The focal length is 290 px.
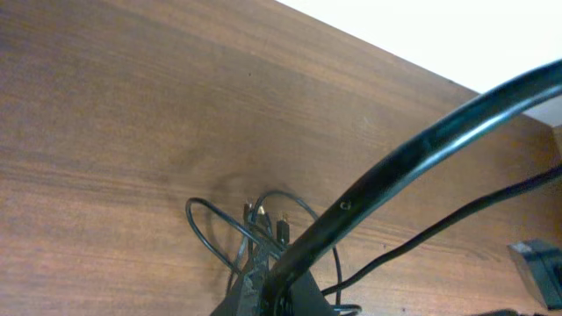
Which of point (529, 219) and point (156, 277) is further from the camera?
point (529, 219)

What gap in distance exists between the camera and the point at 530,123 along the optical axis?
814 millimetres

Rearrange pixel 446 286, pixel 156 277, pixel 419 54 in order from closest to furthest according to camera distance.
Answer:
pixel 156 277, pixel 446 286, pixel 419 54

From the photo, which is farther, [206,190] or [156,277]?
[206,190]

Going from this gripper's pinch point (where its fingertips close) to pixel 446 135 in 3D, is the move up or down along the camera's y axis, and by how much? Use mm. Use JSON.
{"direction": "up", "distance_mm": 38}

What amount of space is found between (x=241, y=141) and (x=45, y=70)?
0.835ft

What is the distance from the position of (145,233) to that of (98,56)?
241 mm

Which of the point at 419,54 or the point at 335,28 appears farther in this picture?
the point at 419,54

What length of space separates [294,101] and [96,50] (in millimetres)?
294

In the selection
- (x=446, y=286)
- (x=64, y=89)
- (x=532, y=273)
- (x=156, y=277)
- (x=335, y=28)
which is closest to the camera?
(x=532, y=273)

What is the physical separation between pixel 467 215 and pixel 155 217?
0.564 m

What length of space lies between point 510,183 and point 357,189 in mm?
813

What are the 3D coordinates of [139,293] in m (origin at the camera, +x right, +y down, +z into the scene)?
(-0.157, 0.149, 0.312)

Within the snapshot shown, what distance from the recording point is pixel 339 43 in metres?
0.579

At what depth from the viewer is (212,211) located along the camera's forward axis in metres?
0.372

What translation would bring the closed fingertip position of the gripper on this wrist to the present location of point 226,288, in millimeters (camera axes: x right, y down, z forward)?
(-67, 127, 255)

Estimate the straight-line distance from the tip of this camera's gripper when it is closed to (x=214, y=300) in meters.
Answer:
0.292

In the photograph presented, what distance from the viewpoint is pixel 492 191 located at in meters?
0.633

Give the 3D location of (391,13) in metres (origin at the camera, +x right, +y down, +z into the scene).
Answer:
(0.213, -0.283, 0.552)

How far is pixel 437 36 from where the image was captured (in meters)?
0.591

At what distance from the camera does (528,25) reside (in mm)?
552

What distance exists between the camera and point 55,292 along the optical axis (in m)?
0.284

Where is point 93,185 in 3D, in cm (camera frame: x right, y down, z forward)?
(-21.8, 3.1, 32.7)

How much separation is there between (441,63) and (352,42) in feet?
0.773

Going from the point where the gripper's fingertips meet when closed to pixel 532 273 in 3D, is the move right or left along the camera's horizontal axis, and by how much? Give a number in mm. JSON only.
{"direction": "right", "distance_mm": 184}

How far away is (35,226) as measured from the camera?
29.4 centimetres

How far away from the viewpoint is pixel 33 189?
303mm
